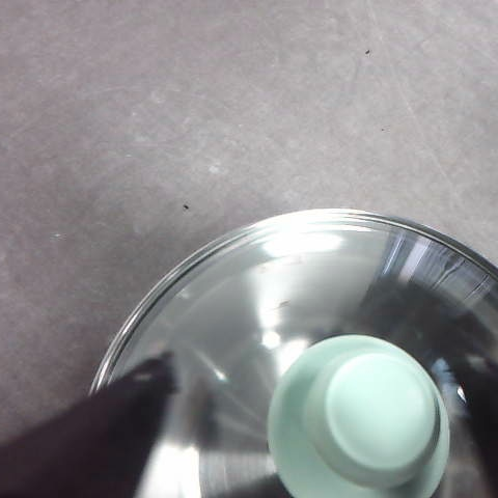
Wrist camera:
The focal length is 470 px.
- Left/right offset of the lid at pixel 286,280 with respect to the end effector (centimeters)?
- 1.1 centimeters left
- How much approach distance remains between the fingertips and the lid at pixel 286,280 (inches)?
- roughly 1.8 inches
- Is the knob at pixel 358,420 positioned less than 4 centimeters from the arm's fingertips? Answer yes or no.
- yes
